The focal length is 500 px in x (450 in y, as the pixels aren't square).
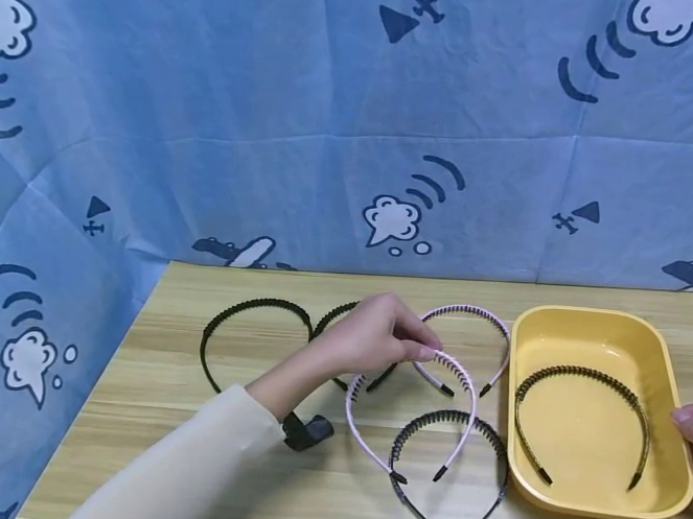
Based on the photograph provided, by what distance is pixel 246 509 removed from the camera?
49.4 cm

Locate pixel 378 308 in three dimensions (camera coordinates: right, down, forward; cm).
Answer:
(3.0, 5.1, 45.5)

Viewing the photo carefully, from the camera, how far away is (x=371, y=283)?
721 millimetres

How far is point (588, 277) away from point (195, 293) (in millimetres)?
540

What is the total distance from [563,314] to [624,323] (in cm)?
6.7

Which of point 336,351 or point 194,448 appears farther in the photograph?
point 336,351

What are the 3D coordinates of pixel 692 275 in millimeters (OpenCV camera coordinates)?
(441, 23, 588)

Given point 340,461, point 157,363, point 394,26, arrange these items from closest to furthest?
1. point 394,26
2. point 340,461
3. point 157,363

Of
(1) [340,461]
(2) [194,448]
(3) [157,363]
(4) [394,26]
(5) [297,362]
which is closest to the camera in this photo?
(2) [194,448]

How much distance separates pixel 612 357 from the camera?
1.736 feet

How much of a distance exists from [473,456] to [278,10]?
516mm

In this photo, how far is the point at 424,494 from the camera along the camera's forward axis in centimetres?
48.0

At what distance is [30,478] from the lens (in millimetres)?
561

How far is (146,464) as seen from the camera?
36.0 cm

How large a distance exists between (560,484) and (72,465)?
0.52 metres

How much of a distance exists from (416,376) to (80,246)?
17.49 inches

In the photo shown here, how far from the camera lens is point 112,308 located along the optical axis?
698 millimetres

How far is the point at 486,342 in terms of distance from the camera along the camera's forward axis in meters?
0.60

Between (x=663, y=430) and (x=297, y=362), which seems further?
(x=663, y=430)

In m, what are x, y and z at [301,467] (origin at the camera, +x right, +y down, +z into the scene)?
(-0.047, 0.243, 0.516)

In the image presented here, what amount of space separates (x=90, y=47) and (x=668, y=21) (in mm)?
539

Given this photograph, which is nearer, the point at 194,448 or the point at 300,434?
the point at 194,448

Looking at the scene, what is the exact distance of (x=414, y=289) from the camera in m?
0.70
